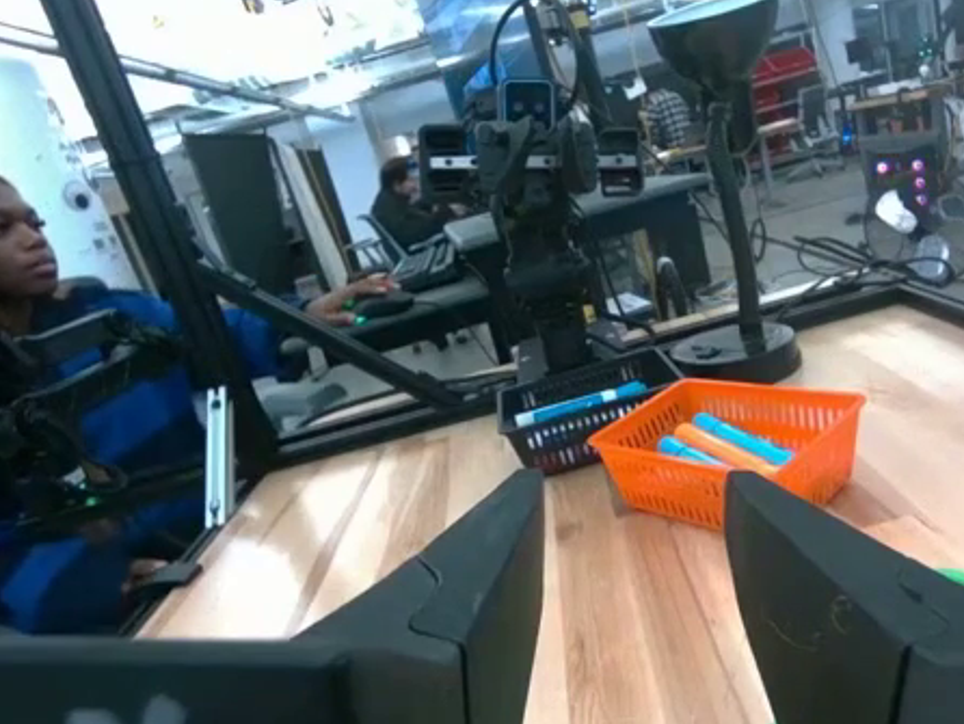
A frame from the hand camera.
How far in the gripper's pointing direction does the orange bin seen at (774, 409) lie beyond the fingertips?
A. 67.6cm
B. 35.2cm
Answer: B
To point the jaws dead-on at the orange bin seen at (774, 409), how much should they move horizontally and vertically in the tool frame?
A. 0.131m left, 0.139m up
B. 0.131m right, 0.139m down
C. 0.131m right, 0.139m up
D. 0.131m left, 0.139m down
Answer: B
